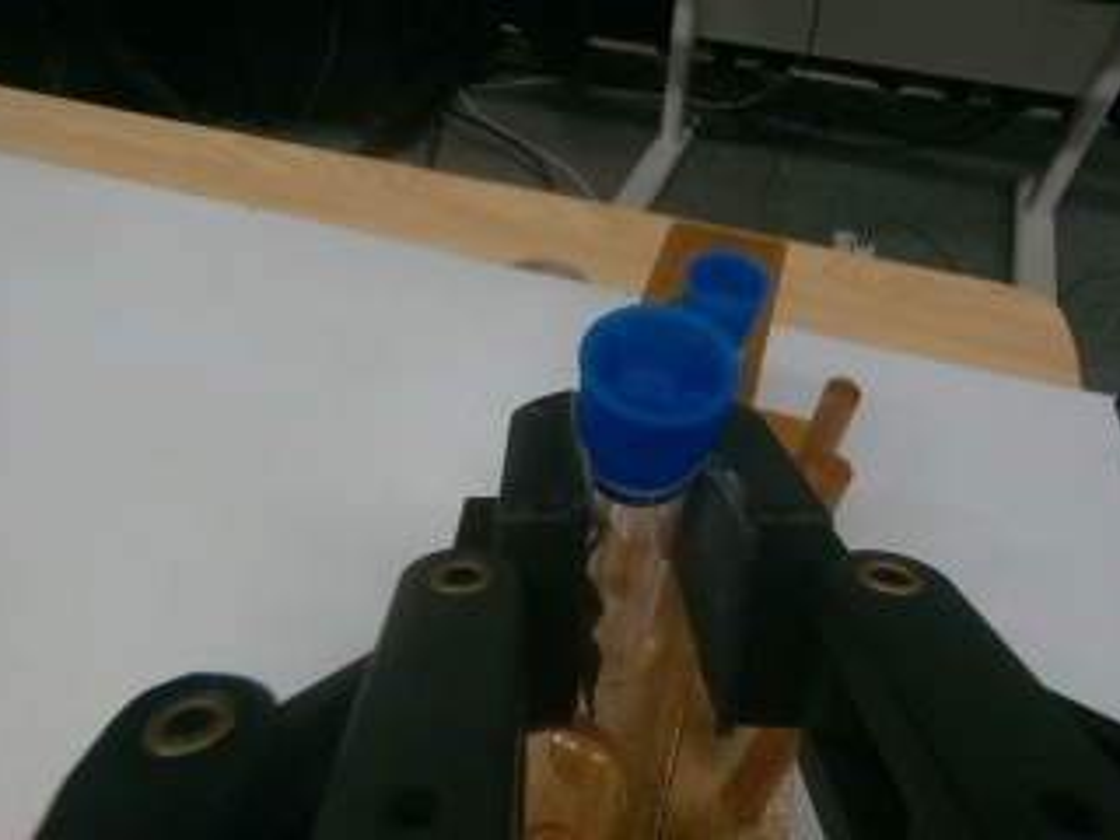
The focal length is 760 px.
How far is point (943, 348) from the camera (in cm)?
35.1
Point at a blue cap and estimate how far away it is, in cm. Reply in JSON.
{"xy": [656, 358], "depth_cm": 7.2}
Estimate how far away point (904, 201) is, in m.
1.57
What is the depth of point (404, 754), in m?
0.05
